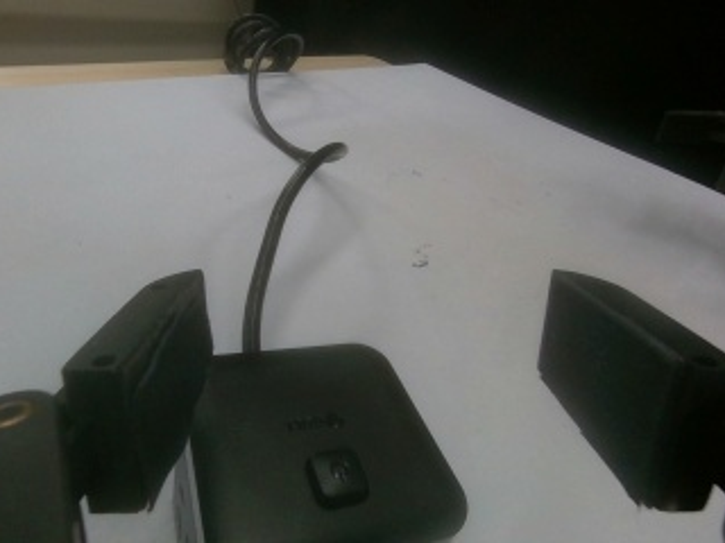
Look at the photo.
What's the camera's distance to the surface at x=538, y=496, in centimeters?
19.3 cm

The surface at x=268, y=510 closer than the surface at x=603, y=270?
yes

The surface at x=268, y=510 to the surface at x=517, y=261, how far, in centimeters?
26.7 cm

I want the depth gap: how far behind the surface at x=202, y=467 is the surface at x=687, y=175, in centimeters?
51.1 cm

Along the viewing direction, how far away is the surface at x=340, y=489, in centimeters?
10.7 cm

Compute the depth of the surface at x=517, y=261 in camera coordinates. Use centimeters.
33.2 cm

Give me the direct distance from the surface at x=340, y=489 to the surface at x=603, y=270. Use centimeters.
30.7 cm

